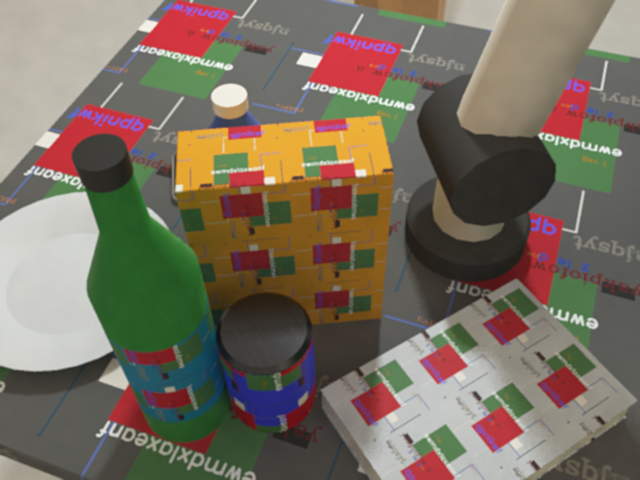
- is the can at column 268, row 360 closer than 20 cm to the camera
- No
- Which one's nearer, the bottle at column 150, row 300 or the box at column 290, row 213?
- The bottle
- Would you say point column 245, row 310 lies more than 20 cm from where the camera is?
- Yes
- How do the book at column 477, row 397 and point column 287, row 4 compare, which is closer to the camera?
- The book at column 477, row 397
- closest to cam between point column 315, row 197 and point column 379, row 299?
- Point column 315, row 197
